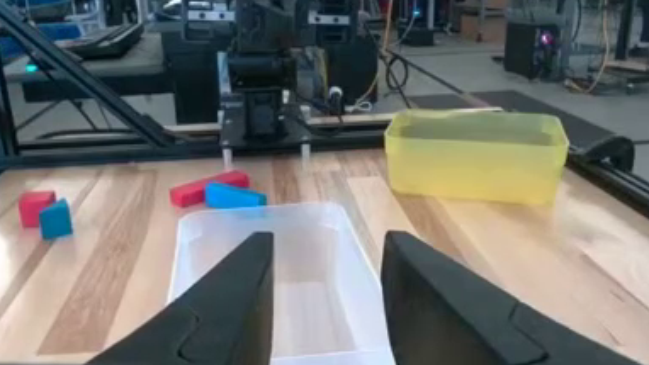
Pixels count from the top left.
Pick the farther one: the point at (155, 241) or the point at (432, 170). The point at (432, 170)
Which of the point at (634, 0) and the point at (179, 129) is at the front, depth-wise? The point at (179, 129)
If I'm looking through this camera, how far away is the point at (439, 263) in inches? 3.6 in
For my depth test, please say which of the point at (174, 352) and the point at (598, 19) is the farther object. The point at (598, 19)
distance from the point at (598, 19) to the point at (634, 0) in inches? 10.4 in
dist the point at (432, 170) to the point at (155, 241) in inches? 12.2 in
